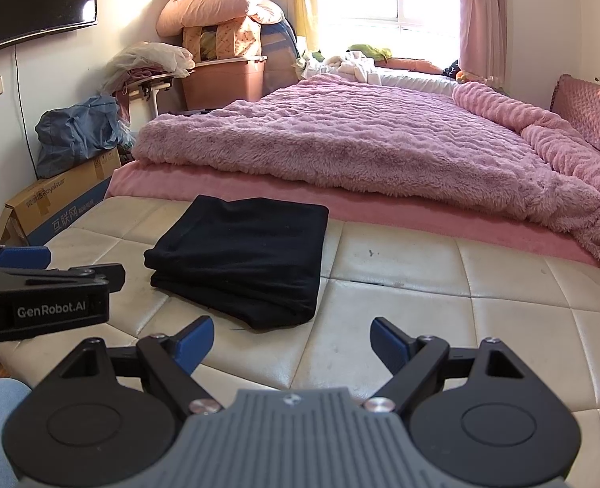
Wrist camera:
Prompt: Is the bench seen at <416, 301> more in the foreground than the spot at <332, 43>?
A: Yes
B: No
Response: A

Prompt: Is the pants seen at <241, 257> more in the foreground than the spot at <63, 224>?
A: Yes
B: No
Response: A

Prompt: Is the spot at <436, 110> more in the foreground than the spot at <134, 338>?
A: Yes
B: No
Response: B

Prompt: Is the spot at <72, 283> more in the foreground than the spot at <129, 113>?
A: No
B: Yes
Response: B

Prompt: Please report the distance between the lens and the spot at <433, 167>.
A: 52.4 centimetres
B: 86.2 centimetres
Response: A

Prompt: What's the length of the vector from the pants seen at <241, 257> to the bench seen at <416, 301>?
A: 24.0 centimetres
B: 11.8 centimetres
Response: A

Prompt: Find the real distance, not the image one, between the spot at <436, 110> and the spot at <134, 338>.
A: 75.4 centimetres
B: 155.3 centimetres
C: 108.3 centimetres
Response: B

